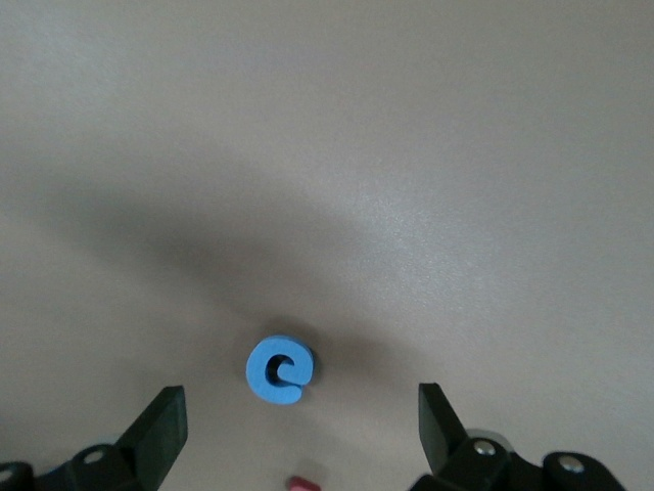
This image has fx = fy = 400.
(1) How far does the hand need to go straight ahead to be even with the round blue letter? Use m. Roughly is fine. It may not be in the frame, in which case answer can't see it.
Solution: 0.03 m.
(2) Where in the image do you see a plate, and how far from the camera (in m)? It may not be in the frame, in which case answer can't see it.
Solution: can't see it
